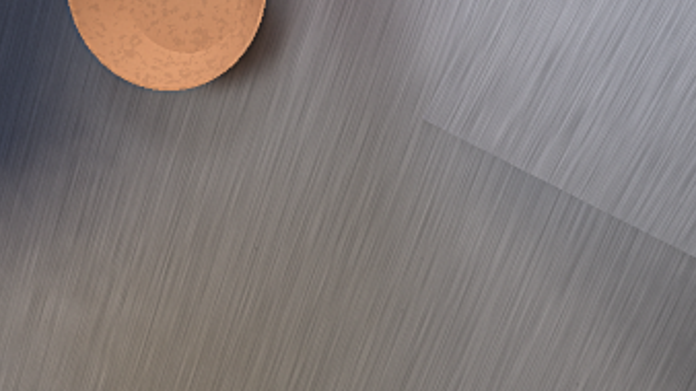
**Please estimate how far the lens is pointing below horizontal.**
73°

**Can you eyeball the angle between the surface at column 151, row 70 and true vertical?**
38°

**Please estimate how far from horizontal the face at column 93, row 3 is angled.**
51°

